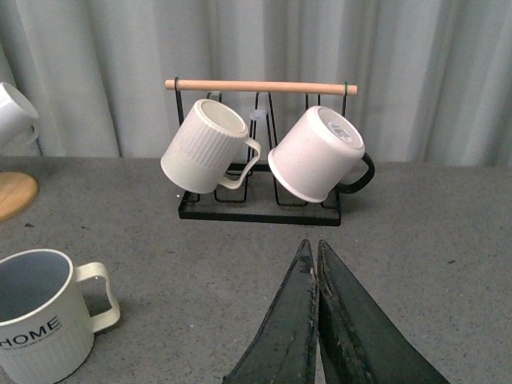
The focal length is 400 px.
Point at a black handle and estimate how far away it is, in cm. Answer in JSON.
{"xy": [342, 187], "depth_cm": 52.2}
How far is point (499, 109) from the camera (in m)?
0.636
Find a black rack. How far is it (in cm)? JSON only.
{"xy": [261, 201], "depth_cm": 57.7}
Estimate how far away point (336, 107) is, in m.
0.530
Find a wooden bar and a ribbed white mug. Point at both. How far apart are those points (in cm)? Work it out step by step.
Wooden bar: at (195, 85), depth ≈ 52.5 cm
Ribbed white mug: at (30, 348), depth ≈ 31.3 cm
Difference in the image plane ≈ 26.9 cm
Depth difference = 52.5 − 31.3 = 21.2 cm
Straight-line distance = √(difference in the image plane² + depth difference²) = √(26.9² + 21.2²) = 34.2 cm
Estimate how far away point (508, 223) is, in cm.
54.3
